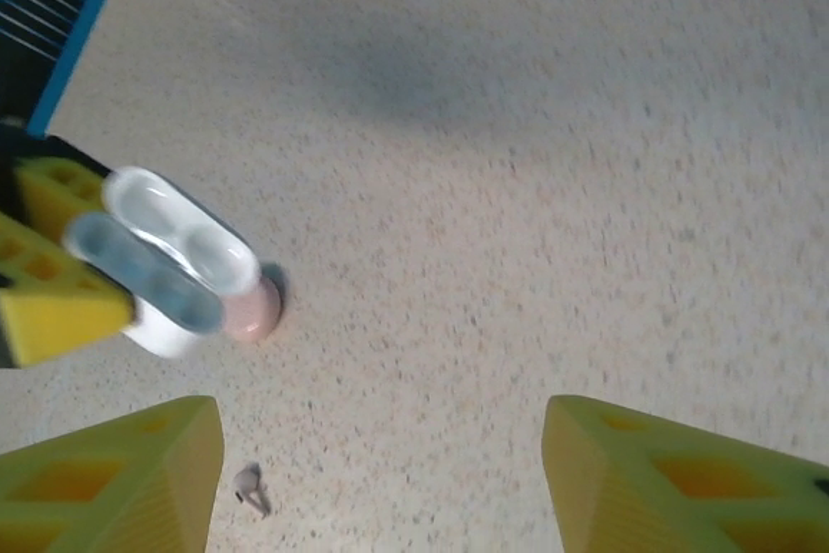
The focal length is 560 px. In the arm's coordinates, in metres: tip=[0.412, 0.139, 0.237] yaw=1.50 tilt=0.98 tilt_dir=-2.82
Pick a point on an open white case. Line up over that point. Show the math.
Open white case: at (169, 255)
Going straight down, the gripper lands at: (606, 447)
Gap right in the image: about -0.108 m
Gap up in the image: about 0.062 m
Image right, in the arm's axes = (cos(yaw), sin(yaw)) = (cos(1.50), sin(1.50)) = (0.071, 0.997)
Image up, in the arm's axes = (-sin(yaw), cos(yaw)) = (-0.997, 0.071)
Move = gap right * image right + gap up * image up = -0.108 * (0.071, 0.997) + 0.062 * (-0.997, 0.071) = (-0.069, -0.103) m
Goal = tip + move = (0.412, 0.139) + (-0.069, -0.103) = (0.343, 0.036) m
Distance to move = sqrt((-0.069)^2 + (-0.103)^2) = 0.124 m
Lined up before moving (within 0.02 m)? 0.124 >= 0.02, so no
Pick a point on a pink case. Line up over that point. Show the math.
Pink case: at (252, 311)
Going straight down, the gripper lands at: (606, 447)
Gap right in the image: about -0.217 m
Gap up in the image: about 0.092 m
Image right, in the arm's axes = (cos(yaw), sin(yaw)) = (cos(1.50), sin(1.50)) = (0.071, 0.997)
Image up, in the arm's axes = (-sin(yaw), cos(yaw)) = (-0.997, 0.071)
Move = gap right * image right + gap up * image up = -0.217 * (0.071, 0.997) + 0.092 * (-0.997, 0.071) = (-0.107, -0.210) m
Goal = tip + move = (0.412, 0.139) + (-0.107, -0.210) = (0.305, -0.071) m
Distance to move = sqrt((-0.107)^2 + (-0.210)^2) = 0.236 m
Lined up before moving (within 0.02 m)? 0.236 >= 0.02, so no
